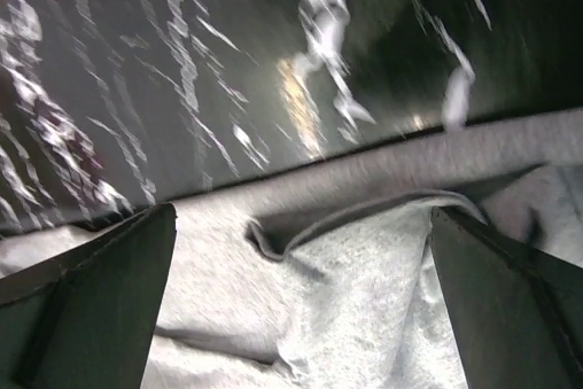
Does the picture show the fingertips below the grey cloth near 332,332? No.
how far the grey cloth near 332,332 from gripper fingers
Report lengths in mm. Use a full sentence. From the fingertips, the distance to the grey cloth near 332,332 comes to 74 mm.
